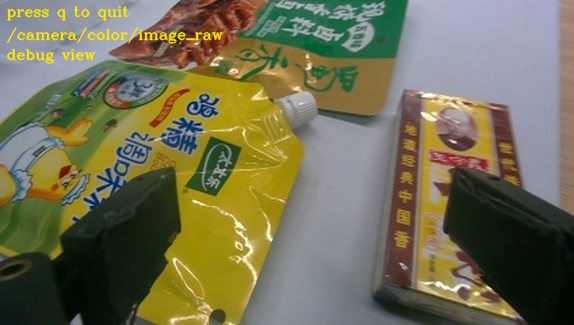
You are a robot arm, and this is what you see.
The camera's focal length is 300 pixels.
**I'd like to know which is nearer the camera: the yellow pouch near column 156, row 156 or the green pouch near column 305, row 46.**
The yellow pouch.

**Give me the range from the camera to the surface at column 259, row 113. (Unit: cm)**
17.7cm.

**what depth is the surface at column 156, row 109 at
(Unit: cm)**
18.1cm.

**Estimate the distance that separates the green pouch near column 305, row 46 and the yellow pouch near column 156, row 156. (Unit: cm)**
14.9cm.

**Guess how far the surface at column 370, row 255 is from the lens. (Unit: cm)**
14.7cm.

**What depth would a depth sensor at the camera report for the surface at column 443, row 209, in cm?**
13.2cm.

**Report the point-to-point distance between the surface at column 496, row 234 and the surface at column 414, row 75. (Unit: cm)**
18.3cm.

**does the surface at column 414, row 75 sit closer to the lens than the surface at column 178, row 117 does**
No.

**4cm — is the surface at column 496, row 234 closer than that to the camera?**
No.

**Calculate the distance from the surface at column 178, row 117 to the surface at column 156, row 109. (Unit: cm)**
1.7cm.

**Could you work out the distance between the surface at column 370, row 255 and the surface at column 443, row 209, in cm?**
4.1cm.

